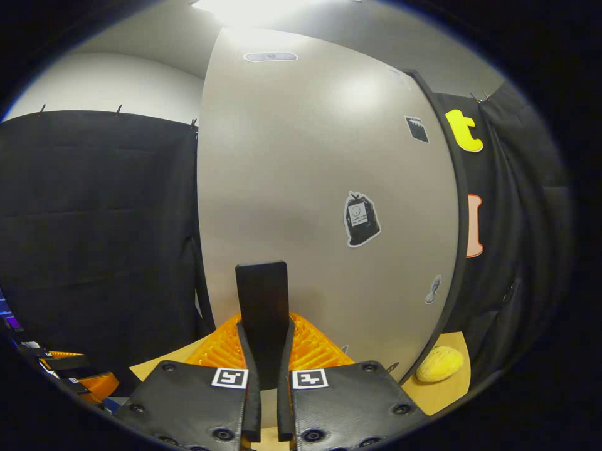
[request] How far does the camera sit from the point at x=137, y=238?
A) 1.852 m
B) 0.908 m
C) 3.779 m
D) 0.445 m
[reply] B
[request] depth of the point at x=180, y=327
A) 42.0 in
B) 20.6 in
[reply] A
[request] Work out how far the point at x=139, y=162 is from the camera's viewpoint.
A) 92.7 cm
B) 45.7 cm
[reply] A
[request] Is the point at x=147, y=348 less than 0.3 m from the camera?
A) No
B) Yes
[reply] A
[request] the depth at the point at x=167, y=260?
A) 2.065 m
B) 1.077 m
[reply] B
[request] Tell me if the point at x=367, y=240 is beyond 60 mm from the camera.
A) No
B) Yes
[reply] B
